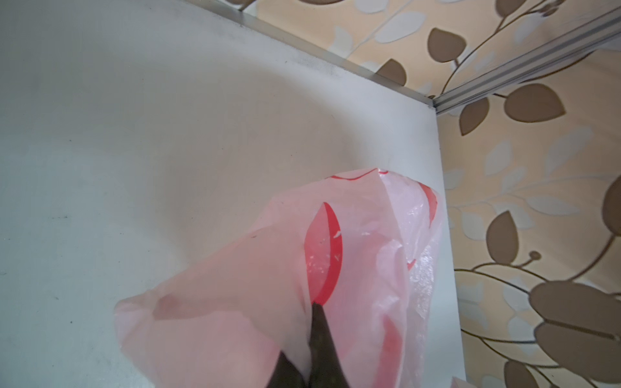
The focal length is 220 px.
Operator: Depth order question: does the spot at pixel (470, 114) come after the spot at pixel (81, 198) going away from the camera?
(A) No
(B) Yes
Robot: B
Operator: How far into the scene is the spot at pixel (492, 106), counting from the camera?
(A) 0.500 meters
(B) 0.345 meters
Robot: A
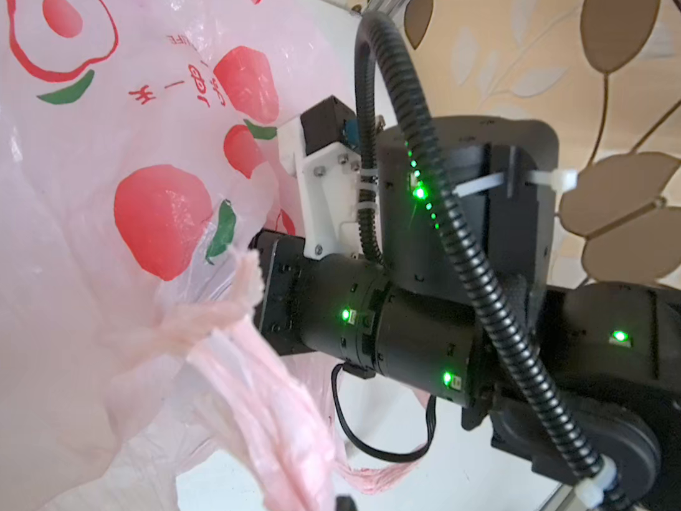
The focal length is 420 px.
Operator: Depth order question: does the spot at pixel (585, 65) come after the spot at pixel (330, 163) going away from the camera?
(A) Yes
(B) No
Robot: A
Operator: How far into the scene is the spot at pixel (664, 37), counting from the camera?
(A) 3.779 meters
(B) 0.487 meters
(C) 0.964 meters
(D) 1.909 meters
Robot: B
